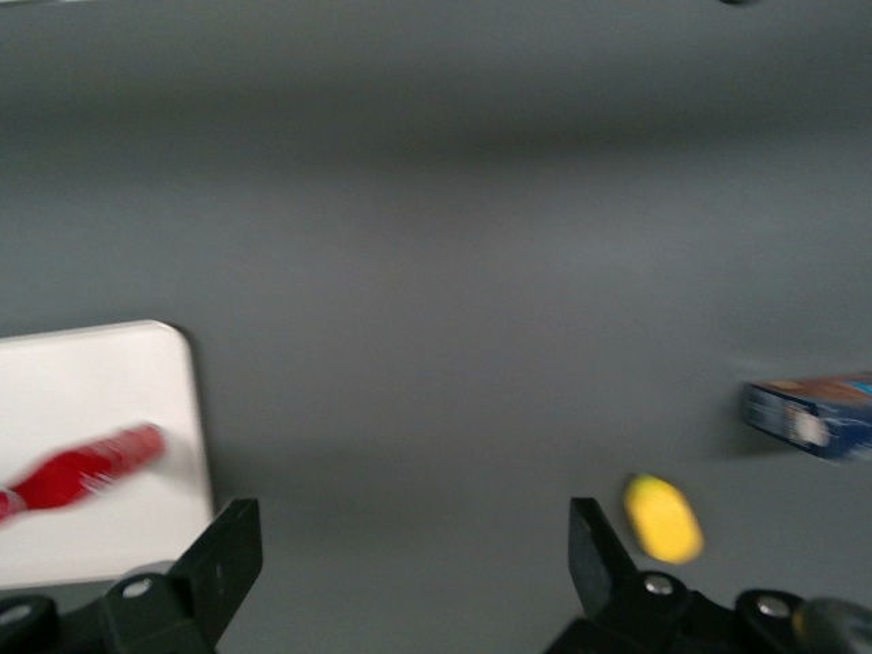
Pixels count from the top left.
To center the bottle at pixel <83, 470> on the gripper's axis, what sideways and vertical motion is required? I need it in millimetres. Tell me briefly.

Go 283 mm left and 97 mm down.

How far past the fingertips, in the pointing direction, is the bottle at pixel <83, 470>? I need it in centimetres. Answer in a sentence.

The fingertips would draw even with the bottle at pixel <83, 470> after a forward move of 25.6 cm.

